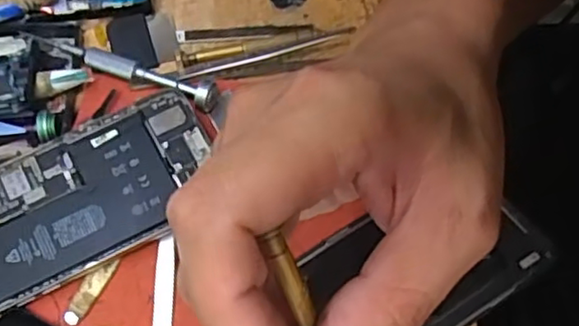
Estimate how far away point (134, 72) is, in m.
0.370
